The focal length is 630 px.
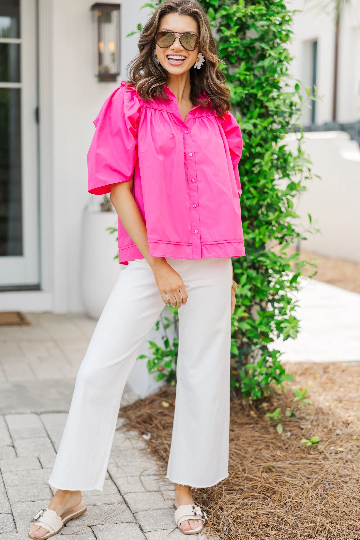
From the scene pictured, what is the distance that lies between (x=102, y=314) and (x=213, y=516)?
0.77 metres

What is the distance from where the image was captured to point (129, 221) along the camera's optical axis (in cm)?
183

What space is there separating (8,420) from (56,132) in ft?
8.42

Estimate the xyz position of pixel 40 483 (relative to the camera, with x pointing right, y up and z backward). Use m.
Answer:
(-0.50, -0.76, -2.24)

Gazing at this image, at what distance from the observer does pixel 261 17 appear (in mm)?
2588

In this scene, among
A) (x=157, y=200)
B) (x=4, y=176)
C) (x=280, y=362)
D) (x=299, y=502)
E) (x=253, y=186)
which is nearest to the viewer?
(x=157, y=200)

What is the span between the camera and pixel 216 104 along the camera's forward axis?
192 centimetres

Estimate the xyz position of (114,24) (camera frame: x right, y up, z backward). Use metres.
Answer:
(-0.48, 1.81, -4.66)

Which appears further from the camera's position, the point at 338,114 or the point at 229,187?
the point at 338,114

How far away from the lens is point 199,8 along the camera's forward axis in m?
1.83

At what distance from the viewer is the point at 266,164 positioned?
8.61 ft

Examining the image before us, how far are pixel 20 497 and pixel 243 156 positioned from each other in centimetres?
159

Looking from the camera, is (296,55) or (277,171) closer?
(277,171)

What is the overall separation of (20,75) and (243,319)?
304 cm

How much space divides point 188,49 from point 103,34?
3.12m

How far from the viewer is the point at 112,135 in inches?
70.9

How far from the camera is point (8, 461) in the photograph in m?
2.42

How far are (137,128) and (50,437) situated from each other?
1451mm

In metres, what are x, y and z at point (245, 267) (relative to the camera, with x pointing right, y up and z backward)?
(0.28, 0.01, -2.73)

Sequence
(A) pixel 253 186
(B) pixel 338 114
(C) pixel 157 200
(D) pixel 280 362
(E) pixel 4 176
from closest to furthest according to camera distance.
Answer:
(C) pixel 157 200, (A) pixel 253 186, (D) pixel 280 362, (E) pixel 4 176, (B) pixel 338 114

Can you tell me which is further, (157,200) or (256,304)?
(256,304)

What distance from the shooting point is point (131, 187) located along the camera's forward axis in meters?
1.87

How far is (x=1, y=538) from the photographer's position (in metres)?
1.88
